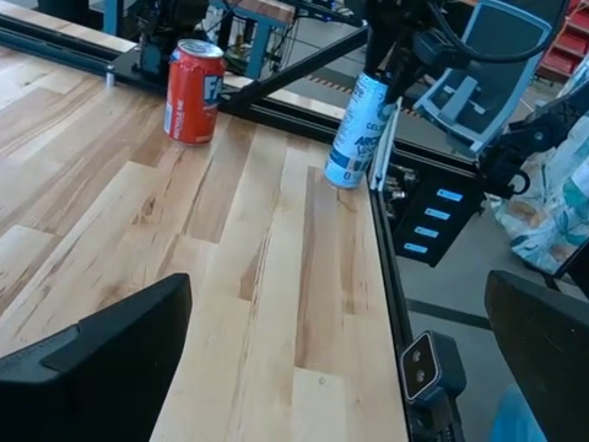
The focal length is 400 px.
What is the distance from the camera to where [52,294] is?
0.32 meters

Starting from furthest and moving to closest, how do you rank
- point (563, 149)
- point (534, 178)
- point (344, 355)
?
point (534, 178) → point (563, 149) → point (344, 355)

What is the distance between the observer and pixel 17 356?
6.5 centimetres

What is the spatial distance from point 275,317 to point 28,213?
0.817ft

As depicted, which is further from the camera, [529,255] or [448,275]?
[529,255]

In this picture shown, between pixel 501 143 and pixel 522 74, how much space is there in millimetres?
1737

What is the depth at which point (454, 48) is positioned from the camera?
0.39 meters

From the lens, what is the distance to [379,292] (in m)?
0.42

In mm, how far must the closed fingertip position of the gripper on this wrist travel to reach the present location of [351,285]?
321

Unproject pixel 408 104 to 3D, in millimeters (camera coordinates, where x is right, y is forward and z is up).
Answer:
(775, 2696, 791)

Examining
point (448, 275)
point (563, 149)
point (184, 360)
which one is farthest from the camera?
point (563, 149)

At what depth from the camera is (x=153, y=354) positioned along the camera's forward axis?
86mm

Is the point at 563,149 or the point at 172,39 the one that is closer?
the point at 172,39

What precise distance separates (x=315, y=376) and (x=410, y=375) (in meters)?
0.08

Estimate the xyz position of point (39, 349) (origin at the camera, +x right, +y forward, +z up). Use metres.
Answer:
(-0.043, 0.067, -0.021)

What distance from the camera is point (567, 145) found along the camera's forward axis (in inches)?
86.17

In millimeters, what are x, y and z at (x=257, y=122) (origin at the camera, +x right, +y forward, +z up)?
(-62, 663, 164)

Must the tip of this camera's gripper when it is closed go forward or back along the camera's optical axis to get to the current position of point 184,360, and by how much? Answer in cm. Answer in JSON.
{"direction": "forward", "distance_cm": 19.5}

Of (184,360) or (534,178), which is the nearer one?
(184,360)

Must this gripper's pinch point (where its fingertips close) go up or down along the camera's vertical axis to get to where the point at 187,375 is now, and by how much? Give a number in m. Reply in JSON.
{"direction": "down", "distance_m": 0.095}

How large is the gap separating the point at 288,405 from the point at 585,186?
2251 mm

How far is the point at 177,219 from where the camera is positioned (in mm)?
424

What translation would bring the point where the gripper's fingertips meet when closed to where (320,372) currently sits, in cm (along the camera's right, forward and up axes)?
(1.0, 22.0, -10.6)

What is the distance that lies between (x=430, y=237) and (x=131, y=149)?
54.8cm

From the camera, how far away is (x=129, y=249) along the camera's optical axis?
0.37 m

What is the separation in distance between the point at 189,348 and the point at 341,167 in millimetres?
334

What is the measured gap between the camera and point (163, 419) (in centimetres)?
26.7
